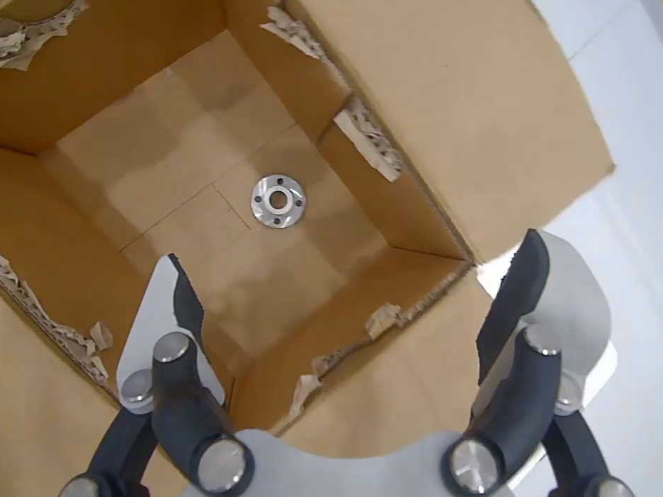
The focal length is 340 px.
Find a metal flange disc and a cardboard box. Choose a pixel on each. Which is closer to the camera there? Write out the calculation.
Metal flange disc: at (278, 202), depth ≈ 35.4 cm
Cardboard box: at (133, 52), depth ≈ 27.2 cm
Depths: 27.2 < 35.4
Closer to the camera: cardboard box
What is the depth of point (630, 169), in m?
1.347
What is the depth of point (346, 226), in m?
0.377
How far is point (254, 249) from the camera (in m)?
0.352
